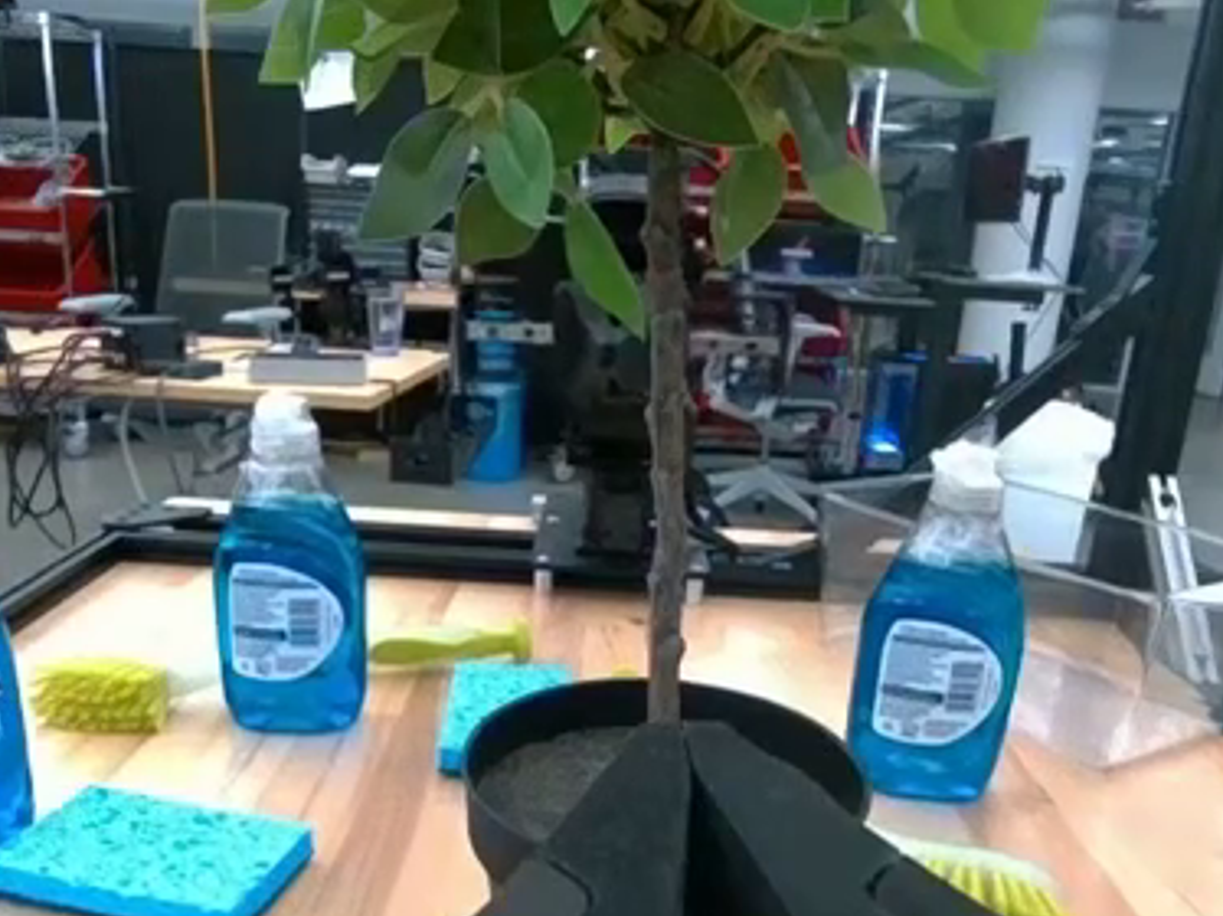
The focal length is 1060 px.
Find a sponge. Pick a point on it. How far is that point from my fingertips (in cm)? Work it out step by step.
Where the fingertips would meet: pixel (692, 781), depth: about 11.0 cm
Sponge: pixel (132, 858), depth: about 39.5 cm
Forward = object depth - fingertip depth = 39.5 - 11.0 = 28.5 cm
Right of the fingertips: about -18.3 cm
Down from the fingertips: about 7.9 cm
Total distance = sqrt(forward^2 + right^2 + down^2) = sqrt(28.5^2 + (-18.3)^2 + 7.9^2) = 34.8 cm
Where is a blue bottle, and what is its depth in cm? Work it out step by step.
Location: (936, 662)
Opposite edges: (922, 795), (966, 442)
Span in the image = sqrt((966 - 922)^2 + (795 - 442)^2) = 356 px
True span: about 16.5 cm
Depth = focal length * true span / span in the image = 1060 * 16.5 / 356 = 49.1 cm
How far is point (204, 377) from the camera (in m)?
1.986
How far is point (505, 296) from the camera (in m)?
0.600
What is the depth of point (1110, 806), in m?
0.506
